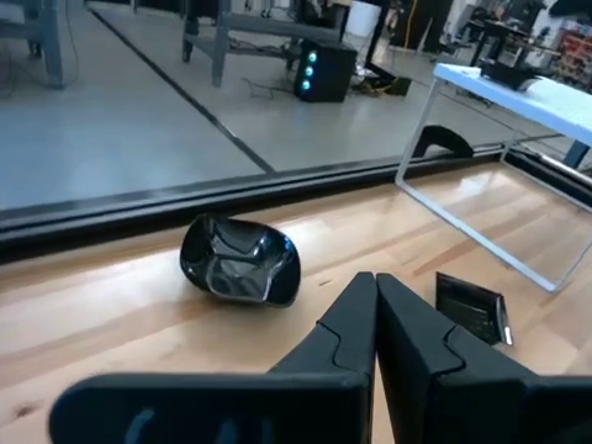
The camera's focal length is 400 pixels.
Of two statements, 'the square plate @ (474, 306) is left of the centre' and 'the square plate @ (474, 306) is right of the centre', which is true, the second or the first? The second
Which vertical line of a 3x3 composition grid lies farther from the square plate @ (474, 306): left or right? Left
